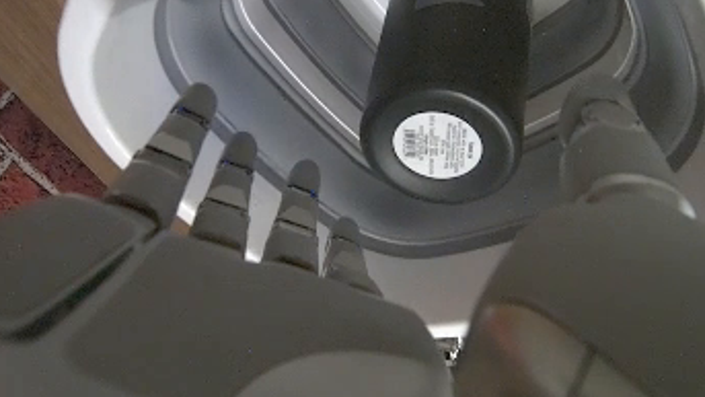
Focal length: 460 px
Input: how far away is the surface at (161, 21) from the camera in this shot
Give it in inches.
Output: 8.0 in
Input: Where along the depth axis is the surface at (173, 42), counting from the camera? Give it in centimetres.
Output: 21.5 cm
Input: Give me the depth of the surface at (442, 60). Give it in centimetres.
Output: 17.9 cm
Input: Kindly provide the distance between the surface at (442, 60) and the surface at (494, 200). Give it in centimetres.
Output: 10.7 cm
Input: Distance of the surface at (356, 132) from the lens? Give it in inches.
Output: 11.9 in
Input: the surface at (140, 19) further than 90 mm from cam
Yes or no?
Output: yes
